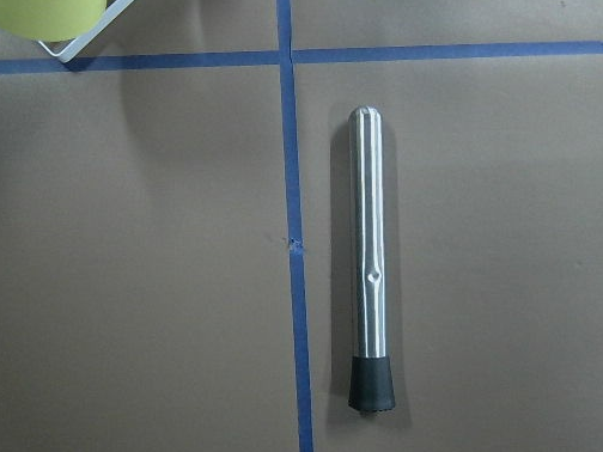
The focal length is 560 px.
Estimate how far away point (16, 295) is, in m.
0.38
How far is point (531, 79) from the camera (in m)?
0.41
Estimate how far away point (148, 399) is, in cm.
38.7
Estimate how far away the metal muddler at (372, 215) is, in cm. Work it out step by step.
Actual size ~ 20.4 cm
Endpoints: (372, 108), (372, 410)
Apparent size = 410 - 108 = 302 px
Depth = focal length * actual size / apparent size = 560 * 20.4 / 302 = 37.8 cm
